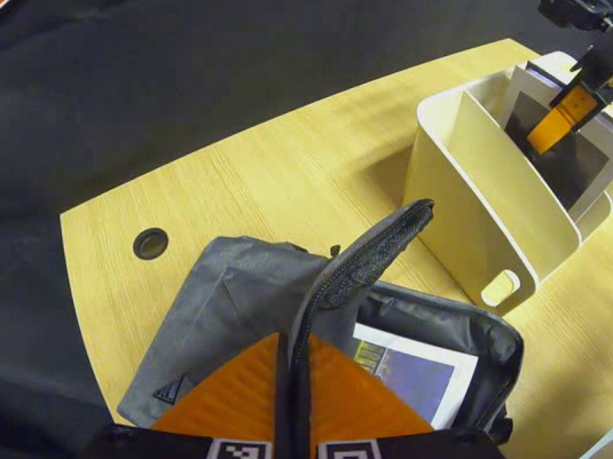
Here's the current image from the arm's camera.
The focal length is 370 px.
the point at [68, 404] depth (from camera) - 44.4 centimetres
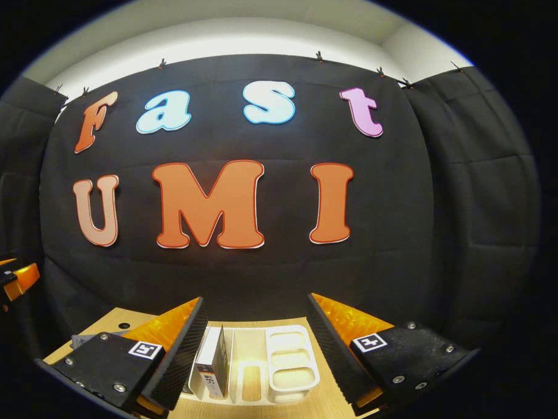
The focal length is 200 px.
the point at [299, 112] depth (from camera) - 64.6 centimetres
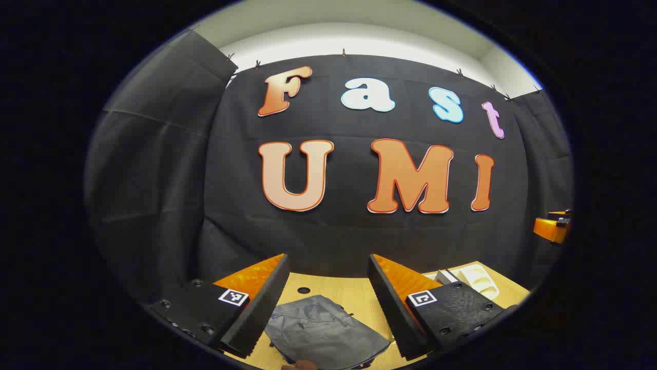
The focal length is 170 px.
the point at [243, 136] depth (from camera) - 67.7 centimetres
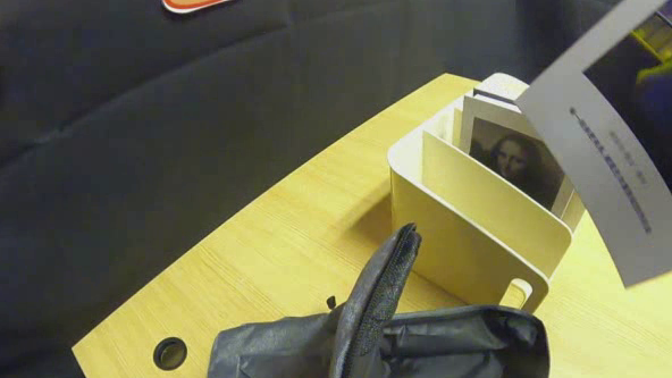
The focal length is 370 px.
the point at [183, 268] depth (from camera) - 55.1 centimetres
